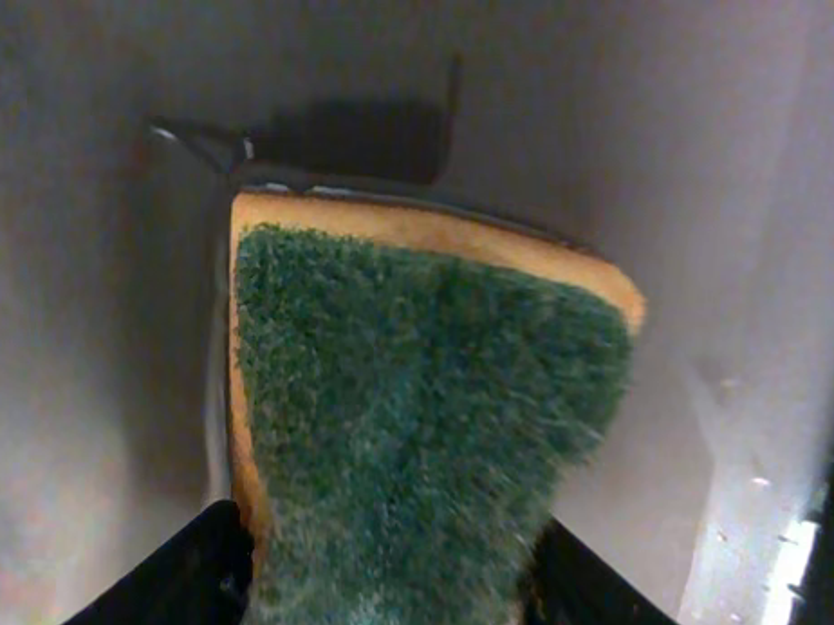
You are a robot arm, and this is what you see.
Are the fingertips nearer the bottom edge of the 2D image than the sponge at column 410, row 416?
yes
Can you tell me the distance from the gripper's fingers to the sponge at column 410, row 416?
about 2.8cm
